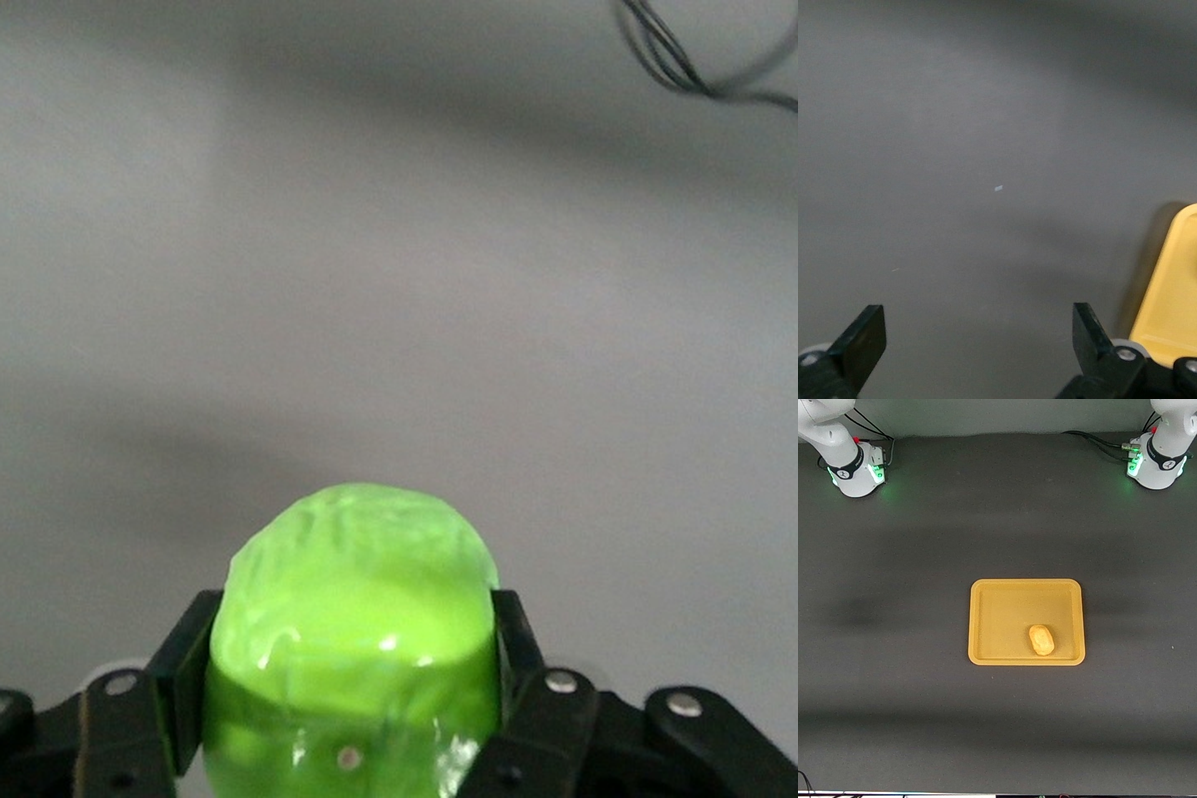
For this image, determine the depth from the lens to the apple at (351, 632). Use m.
0.115m.
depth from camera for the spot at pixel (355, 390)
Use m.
0.470m.
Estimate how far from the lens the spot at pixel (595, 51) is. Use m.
0.436m.
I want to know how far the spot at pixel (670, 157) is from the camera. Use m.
0.447m.
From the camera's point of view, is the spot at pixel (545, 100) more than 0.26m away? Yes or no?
Yes.
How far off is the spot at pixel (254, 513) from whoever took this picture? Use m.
0.483m.
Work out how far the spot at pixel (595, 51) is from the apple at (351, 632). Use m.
0.447m.
